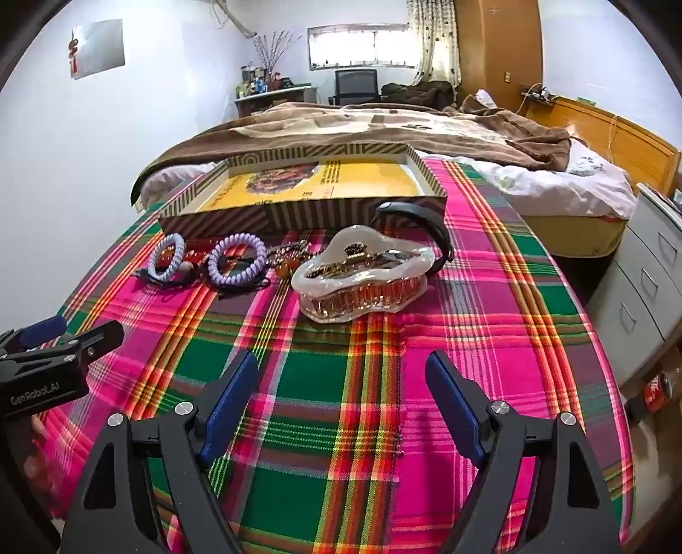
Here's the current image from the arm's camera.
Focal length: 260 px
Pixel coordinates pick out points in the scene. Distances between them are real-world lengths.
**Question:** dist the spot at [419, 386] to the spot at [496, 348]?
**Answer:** About 59 mm.

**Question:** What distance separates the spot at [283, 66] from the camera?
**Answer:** About 1993 mm.

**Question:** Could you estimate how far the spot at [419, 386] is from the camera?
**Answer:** About 132 mm.

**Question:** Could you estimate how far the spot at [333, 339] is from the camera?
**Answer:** About 160 mm.

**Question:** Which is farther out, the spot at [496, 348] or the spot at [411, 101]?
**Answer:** The spot at [411, 101].

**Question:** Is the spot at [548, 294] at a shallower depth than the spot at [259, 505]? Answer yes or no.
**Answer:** No.

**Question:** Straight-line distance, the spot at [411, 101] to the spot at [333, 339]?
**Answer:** About 2418 mm.

